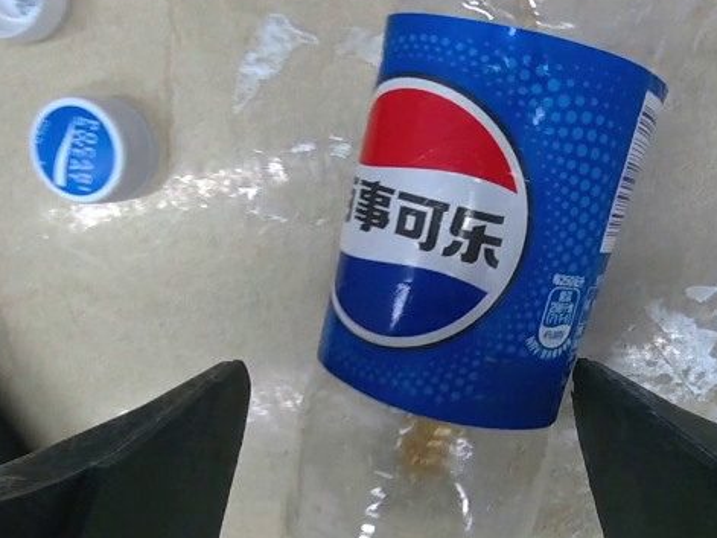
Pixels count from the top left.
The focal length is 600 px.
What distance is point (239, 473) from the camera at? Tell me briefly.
Roughly 7.9 inches from the viewpoint.

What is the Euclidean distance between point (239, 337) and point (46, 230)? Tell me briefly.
Around 2.8 inches.

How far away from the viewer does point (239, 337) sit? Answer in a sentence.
That's 7.5 inches.

